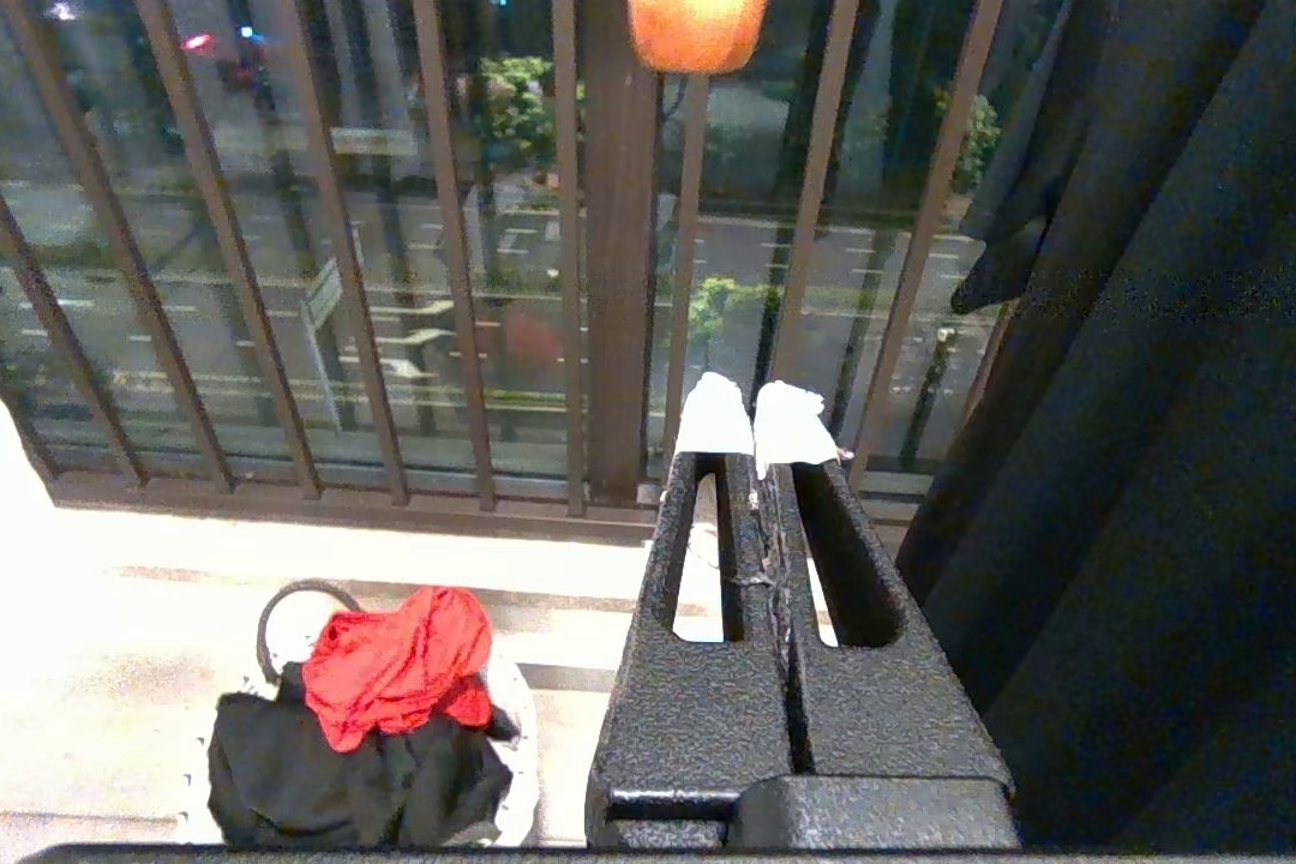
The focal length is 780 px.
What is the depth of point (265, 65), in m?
0.79
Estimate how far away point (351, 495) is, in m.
1.18
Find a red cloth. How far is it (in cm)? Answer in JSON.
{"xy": [394, 664], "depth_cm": 87.3}
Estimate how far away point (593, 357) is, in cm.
99.0
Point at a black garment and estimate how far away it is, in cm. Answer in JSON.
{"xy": [399, 793], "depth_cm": 81.6}
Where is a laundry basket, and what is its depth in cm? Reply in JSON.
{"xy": [303, 604], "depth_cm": 96.3}
